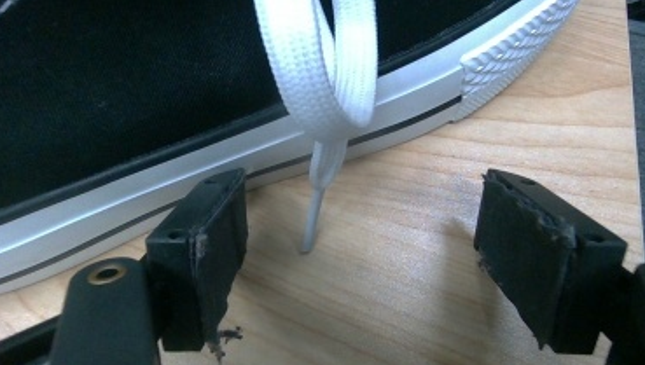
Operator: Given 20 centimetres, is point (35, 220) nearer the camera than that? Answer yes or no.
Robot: yes
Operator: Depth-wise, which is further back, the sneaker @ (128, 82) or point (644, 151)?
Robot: point (644, 151)
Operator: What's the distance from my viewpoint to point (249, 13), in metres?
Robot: 0.083 metres
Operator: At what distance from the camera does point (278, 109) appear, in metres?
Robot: 0.096 metres
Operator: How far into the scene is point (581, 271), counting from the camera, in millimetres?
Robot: 63 millimetres
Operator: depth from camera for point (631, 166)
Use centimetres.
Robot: 11.9 centimetres
